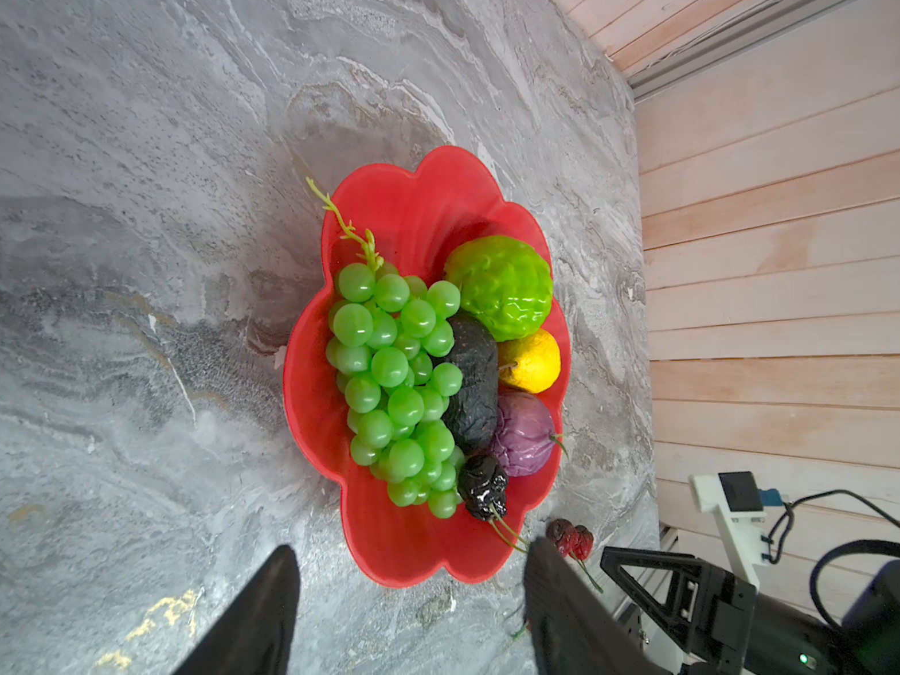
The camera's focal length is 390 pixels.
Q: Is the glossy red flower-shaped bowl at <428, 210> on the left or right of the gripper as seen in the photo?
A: Right.
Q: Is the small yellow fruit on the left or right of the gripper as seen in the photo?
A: Right.
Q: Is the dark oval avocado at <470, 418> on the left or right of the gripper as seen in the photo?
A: Right.
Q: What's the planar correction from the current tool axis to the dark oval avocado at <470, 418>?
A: Right: 40 mm / down: 64 mm.
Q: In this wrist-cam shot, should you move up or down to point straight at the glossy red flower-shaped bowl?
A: Up.
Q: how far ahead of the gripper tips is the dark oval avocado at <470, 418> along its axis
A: 138 mm.
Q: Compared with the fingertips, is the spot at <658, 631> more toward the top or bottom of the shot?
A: Bottom.
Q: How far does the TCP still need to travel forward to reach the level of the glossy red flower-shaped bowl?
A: 206 mm.
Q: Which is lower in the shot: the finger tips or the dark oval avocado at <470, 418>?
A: The finger tips.
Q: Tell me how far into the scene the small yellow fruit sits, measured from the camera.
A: 279 mm.
